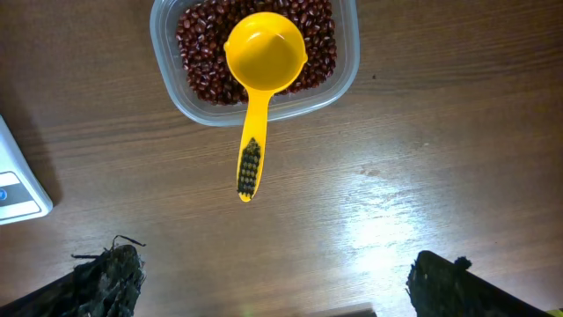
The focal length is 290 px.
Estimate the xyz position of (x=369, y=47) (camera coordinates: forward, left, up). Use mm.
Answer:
(298, -94, 115)

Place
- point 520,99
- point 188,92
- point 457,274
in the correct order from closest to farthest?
point 457,274
point 188,92
point 520,99

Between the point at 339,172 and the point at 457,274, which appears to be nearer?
the point at 457,274

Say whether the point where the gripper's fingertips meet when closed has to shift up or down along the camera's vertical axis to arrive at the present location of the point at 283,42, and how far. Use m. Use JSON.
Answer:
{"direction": "up", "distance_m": 0.131}

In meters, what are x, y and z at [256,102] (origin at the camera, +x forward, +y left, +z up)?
(0.235, 0.019, 0.046)

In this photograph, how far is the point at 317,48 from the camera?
254 millimetres

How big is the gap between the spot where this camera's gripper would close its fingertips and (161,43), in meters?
0.198

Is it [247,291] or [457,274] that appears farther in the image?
[247,291]

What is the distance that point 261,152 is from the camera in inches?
9.50

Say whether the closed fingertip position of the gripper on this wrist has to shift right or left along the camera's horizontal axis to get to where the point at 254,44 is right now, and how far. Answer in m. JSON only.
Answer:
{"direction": "left", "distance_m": 0.020}

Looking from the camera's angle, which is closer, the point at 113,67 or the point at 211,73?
the point at 211,73

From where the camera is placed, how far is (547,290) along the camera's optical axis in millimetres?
427

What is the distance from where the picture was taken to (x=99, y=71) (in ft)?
0.957

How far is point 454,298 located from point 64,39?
36.5 cm

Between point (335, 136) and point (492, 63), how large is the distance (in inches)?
7.34

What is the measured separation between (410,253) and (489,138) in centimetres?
17.7

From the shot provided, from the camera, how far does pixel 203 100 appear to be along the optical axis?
26.1cm

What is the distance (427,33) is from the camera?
0.970ft

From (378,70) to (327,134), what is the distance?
0.087m

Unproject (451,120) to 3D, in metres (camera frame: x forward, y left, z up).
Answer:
(0.329, -0.200, 0.044)

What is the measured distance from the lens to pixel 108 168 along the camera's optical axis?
12.88 inches

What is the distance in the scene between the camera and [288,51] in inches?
9.34

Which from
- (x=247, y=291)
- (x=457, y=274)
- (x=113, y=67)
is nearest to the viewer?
(x=457, y=274)

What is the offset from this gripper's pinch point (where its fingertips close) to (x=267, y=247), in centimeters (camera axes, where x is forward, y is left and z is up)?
(28.0, 1.5, -8.3)

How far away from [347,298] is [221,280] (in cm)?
18.4

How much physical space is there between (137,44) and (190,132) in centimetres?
10.1

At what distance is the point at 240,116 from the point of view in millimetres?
246
